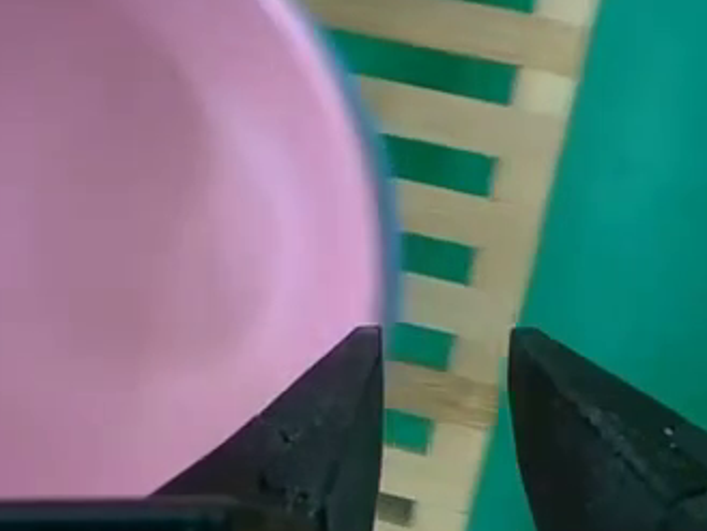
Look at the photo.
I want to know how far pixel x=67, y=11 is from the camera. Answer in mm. 166 millimeters
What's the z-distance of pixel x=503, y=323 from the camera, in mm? 216 millimeters
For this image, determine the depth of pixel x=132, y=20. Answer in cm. 16.8 centimeters
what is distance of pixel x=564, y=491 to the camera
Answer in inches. 3.2 inches
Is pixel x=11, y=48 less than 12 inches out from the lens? Yes
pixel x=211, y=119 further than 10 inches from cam No
